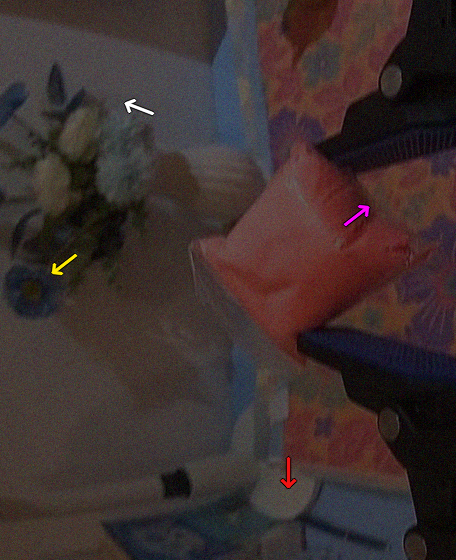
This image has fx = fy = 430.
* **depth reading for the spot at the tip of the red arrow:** 46.9 centimeters.
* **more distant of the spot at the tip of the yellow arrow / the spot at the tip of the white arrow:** The spot at the tip of the white arrow.
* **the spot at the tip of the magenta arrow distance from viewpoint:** 11.7 centimeters.
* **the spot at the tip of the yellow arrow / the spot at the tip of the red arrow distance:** 36.7 centimeters.
